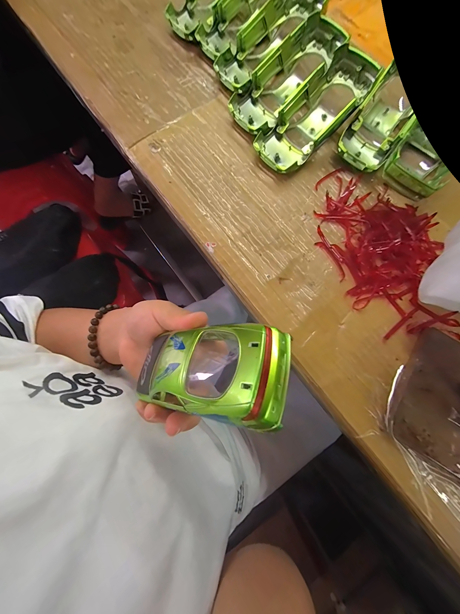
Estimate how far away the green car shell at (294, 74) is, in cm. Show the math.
Opposite edges: (336, 23), (239, 126)
Real size: about 15.2 cm
Apparent size = sqrt((336 - 239)^2 + (126 - 23)^2) = 141 px
Focal length: about 240 px
Distance from the camera = focal length * real size / apparent size = 240 * 15.2 / 141 = 25.9 cm
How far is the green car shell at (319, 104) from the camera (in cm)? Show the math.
Opposite edges: (370, 57), (266, 165)
Real size: about 15.6 cm
Apparent size = sqrt((370 - 266)^2 + (165 - 57)^2) = 150 px
Distance from the camera = focal length * real size / apparent size = 240 * 15.6 / 150 = 25.0 cm
